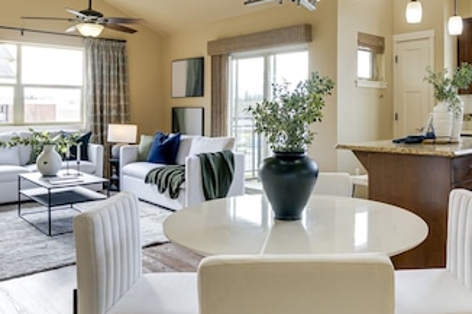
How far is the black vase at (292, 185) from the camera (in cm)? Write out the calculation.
Edge pixels: (287, 149), (287, 221)
Physical size: about 28.7 cm
Size in the image = 221 - 149 = 72 px
Focal length: about 460 px
Depth = focal length * physical size / size in the image = 460 * 28.7 / 72 = 183.4 cm
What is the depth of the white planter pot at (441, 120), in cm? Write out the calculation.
Edge pixels: (442, 102), (442, 138)
Physical size: about 28.6 cm
Size in the image = 138 - 102 = 36 px
Depth = focal length * physical size / size in the image = 460 * 28.6 / 36 = 365.4 cm
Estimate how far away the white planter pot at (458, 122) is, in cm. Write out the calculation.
Edge pixels: (459, 99), (456, 141)
Physical size: about 32.9 cm
Size in the image = sqrt((459 - 456)^2 + (141 - 99)^2) = 42 px
Depth = focal length * physical size / size in the image = 460 * 32.9 / 42 = 360.3 cm
